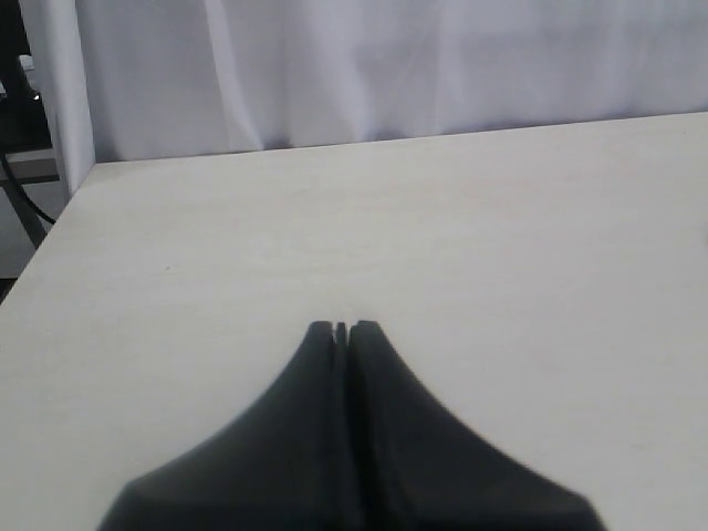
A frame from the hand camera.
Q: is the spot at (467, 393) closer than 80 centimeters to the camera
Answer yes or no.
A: yes
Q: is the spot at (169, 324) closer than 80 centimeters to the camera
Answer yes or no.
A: yes
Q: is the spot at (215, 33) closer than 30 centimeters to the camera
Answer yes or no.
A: no
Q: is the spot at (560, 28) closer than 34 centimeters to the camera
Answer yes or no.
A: no
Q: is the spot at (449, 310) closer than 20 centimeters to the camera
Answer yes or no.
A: no
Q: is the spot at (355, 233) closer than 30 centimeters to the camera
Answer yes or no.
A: no
